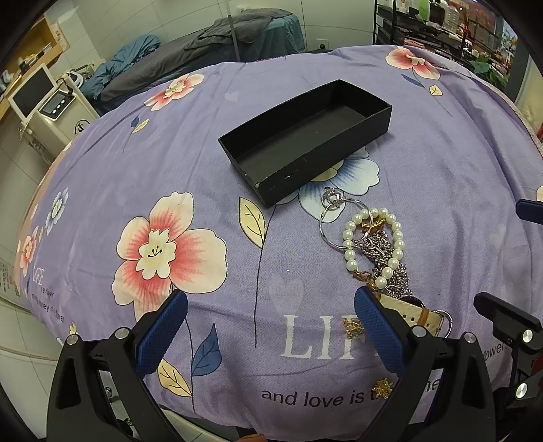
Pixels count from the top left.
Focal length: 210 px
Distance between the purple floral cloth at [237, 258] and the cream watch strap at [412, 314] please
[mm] 151 mm
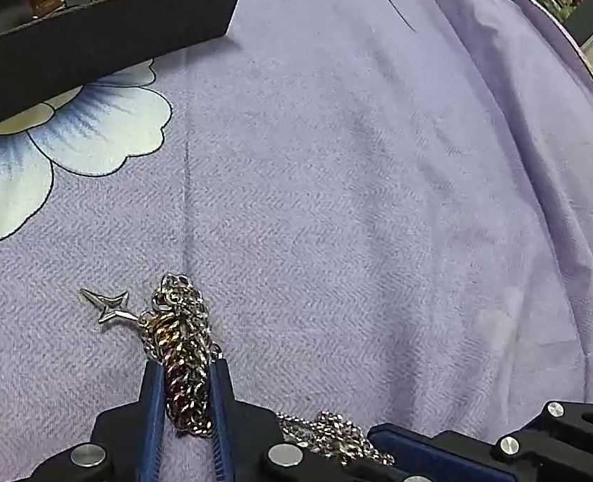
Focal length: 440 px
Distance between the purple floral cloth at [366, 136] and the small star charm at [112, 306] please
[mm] 141 mm
